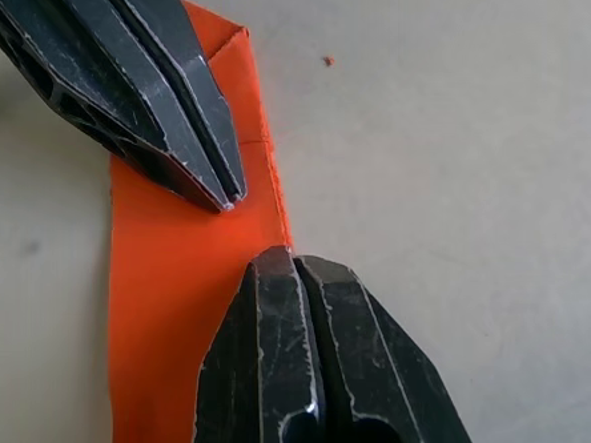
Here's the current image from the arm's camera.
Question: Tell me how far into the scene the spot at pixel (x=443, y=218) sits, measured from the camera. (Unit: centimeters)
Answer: 11.4

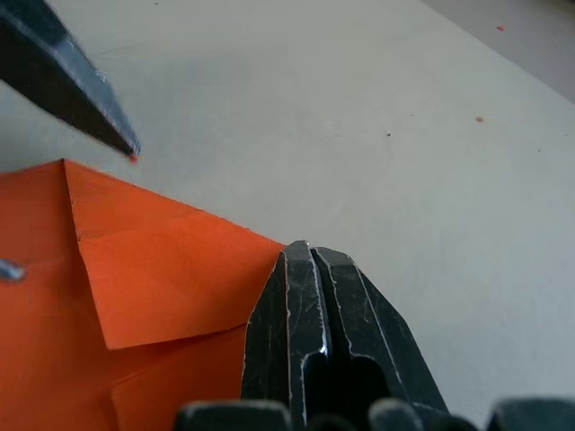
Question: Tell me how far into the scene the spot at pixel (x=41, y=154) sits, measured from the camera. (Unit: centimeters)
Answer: 11.4

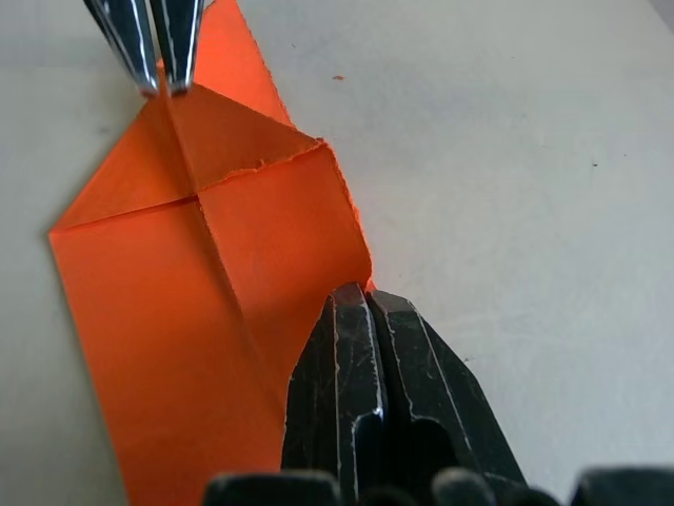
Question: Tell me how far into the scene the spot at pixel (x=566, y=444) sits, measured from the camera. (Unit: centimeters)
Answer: 11.2

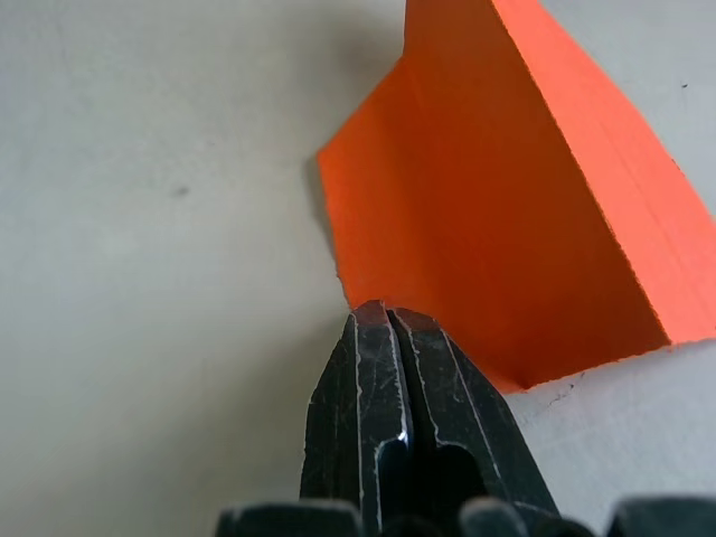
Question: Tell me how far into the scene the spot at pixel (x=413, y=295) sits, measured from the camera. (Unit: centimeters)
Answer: 10.5

